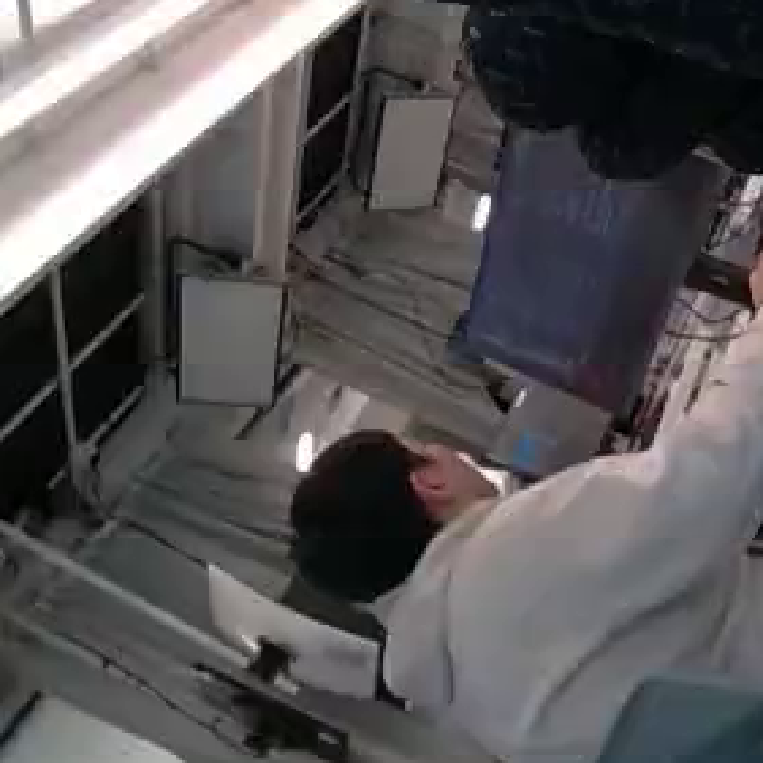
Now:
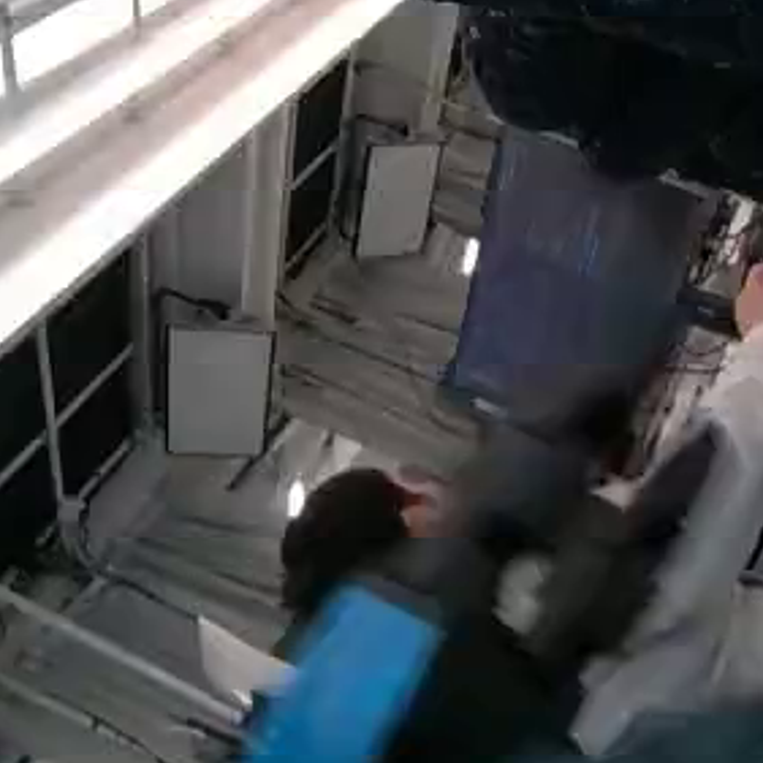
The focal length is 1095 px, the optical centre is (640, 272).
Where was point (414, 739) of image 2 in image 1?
moved
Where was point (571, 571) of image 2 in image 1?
moved
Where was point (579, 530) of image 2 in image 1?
moved
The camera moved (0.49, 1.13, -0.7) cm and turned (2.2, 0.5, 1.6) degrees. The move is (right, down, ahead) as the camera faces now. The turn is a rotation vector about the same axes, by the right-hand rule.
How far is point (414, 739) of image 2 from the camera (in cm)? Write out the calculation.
Same point in image 1: it moved, so can't triangulate
Depth ≈ 22.2 cm
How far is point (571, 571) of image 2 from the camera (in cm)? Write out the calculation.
Same point in image 1: it moved, so can't triangulate
Depth ≈ 26.6 cm
